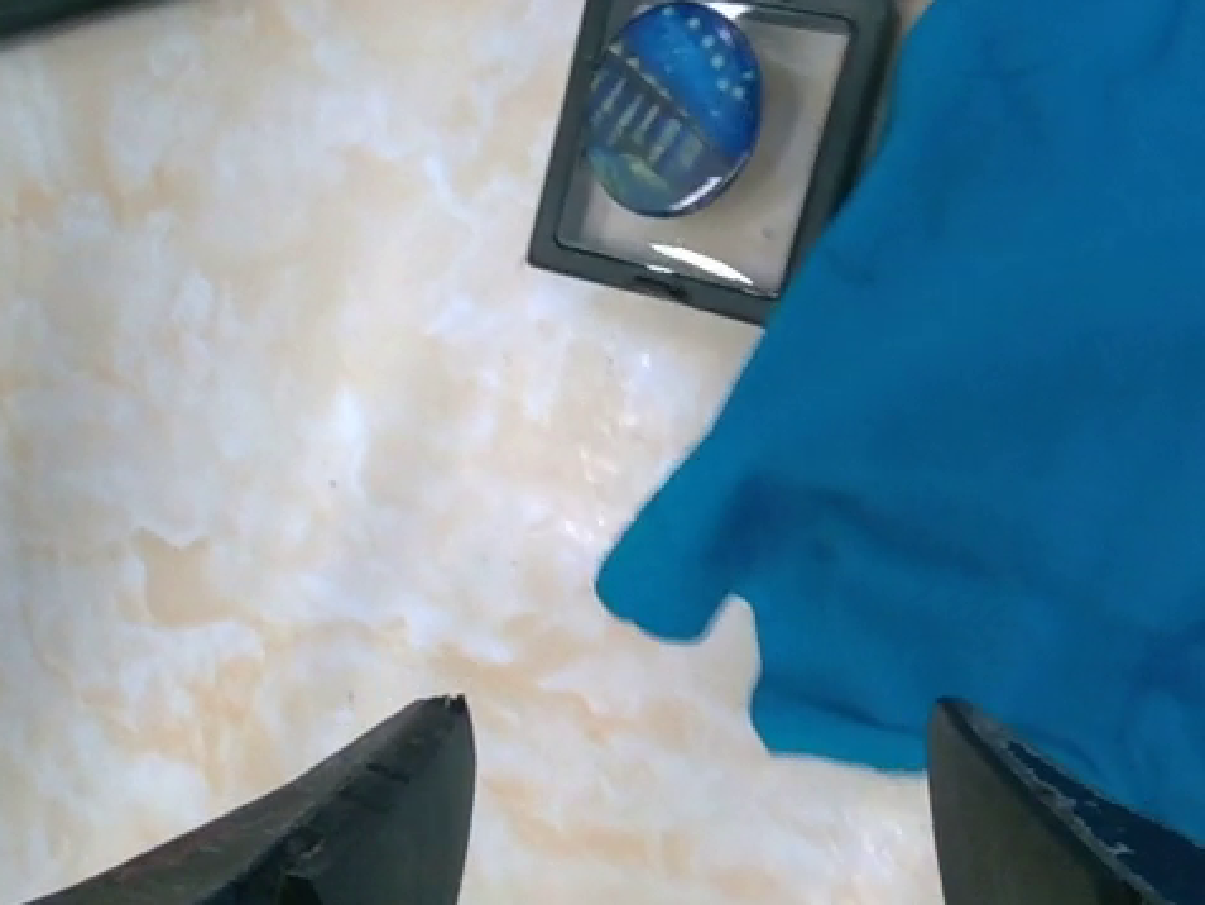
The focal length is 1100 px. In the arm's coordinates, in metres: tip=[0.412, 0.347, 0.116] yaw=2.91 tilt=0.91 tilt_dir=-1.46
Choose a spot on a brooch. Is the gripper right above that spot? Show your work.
Brooch: pixel (675, 107)
Where the gripper would land: (865, 655)
Gap right in the picture ≈ -0.037 m
Gap up in the picture ≈ 0.115 m
Picture right, in the arm's axes = (cos(yaw), sin(yaw)) = (cos(2.91), sin(2.91)) = (-0.973, 0.230)
Picture up, in the arm's axes = (-sin(yaw), cos(yaw)) = (-0.230, -0.973)
Move = gap right × picture right + gap up × picture up = -0.037 × (-0.973, 0.230) + 0.115 × (-0.230, -0.973) = (0.010, -0.120) m
New position = tip + move = (0.412, 0.347) + (0.010, -0.120) = (0.422, 0.227) m
Length of the move = √(0.010² + (-0.120)²) = 0.120 m
Lined up (within 0.02 m)? 0.120 ≥ 0.02, so no
